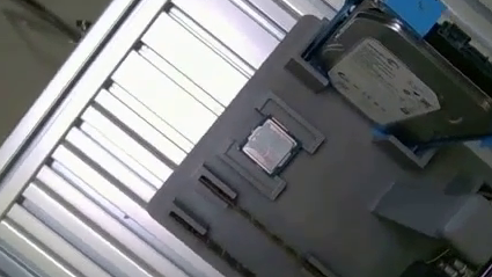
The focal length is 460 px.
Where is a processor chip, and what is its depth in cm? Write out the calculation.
Position in the image: (270, 146)
Edges: (252, 131), (287, 160)
Size in pixels = sqrt((287 - 252)**2 + (160 - 131)**2) = 45 px
Physical size ~ 3.5 cm
Distance = focal length * physical size / size in pixels = 460 * 3.5 / 45 = 35.8 cm
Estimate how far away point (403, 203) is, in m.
0.328
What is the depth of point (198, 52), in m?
0.369
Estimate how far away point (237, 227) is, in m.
0.368
